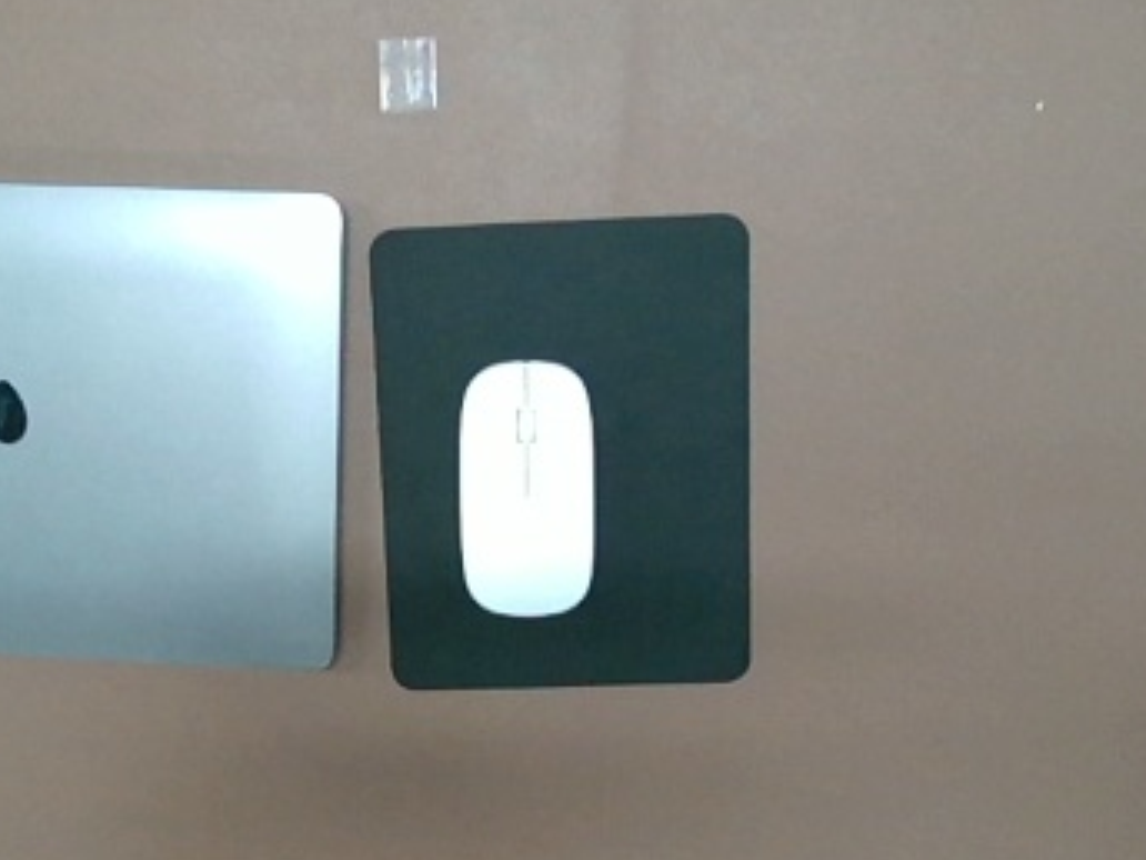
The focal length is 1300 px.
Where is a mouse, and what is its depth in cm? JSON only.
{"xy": [528, 521], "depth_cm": 57.7}
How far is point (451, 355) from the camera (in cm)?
56.5
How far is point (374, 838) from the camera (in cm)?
61.0
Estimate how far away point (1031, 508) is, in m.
0.566
